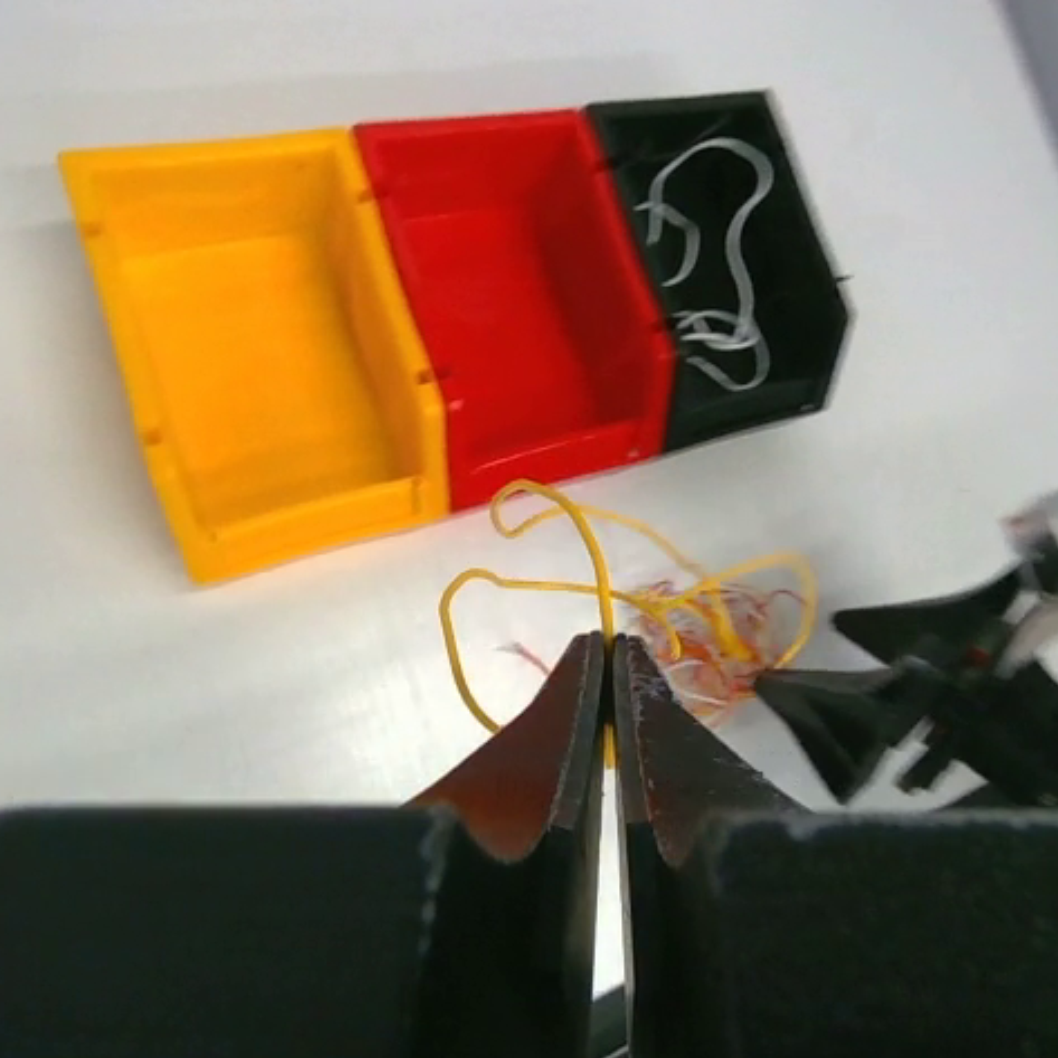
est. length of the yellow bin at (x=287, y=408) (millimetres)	183
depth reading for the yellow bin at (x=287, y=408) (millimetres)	439
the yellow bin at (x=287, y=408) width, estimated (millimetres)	119
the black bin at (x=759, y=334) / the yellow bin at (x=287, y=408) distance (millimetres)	277
